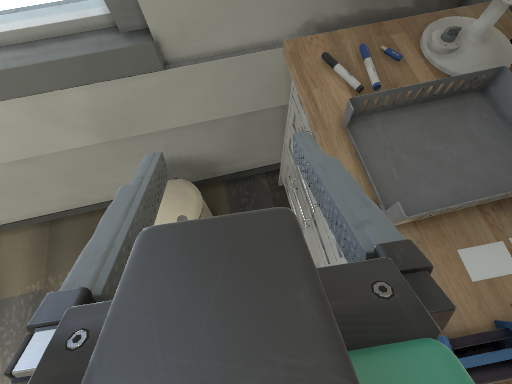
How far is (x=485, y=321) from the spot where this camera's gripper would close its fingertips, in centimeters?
51.0

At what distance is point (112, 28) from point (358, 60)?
64.9cm

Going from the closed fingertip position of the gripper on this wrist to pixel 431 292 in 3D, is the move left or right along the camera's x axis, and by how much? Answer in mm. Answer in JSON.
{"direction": "right", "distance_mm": 62}

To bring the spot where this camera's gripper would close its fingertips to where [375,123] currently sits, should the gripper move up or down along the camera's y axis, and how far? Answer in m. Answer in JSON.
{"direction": "up", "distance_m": 0.123}

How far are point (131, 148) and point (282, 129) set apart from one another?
661 mm

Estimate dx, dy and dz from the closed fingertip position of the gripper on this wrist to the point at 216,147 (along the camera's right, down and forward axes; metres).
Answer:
(-0.168, -0.184, 1.048)

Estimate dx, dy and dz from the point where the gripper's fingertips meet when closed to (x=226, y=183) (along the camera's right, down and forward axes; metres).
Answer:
(-0.156, -0.026, 1.354)

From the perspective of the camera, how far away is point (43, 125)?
2.745 ft

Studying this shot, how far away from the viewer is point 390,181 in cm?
50.7

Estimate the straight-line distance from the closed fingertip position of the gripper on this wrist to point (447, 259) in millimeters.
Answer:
473

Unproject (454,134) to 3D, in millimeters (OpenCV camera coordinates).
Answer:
(416, -121, 545)

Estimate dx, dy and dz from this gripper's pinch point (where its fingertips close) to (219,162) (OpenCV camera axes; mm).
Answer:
(-172, -128, 1176)

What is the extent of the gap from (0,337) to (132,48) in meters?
1.50

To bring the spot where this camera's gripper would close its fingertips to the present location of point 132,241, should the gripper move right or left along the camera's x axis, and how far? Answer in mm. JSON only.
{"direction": "left", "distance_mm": 32}

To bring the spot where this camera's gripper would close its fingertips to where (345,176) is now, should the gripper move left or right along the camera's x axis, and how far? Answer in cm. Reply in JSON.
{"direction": "right", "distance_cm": 5.6}

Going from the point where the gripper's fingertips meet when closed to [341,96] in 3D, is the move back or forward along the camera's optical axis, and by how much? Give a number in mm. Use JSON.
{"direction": "forward", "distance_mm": 430}

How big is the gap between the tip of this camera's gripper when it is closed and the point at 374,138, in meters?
0.47

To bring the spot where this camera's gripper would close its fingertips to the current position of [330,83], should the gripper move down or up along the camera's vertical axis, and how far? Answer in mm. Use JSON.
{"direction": "up", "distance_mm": 231}

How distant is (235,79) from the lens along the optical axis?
0.85 meters

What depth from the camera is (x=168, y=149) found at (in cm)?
114.2
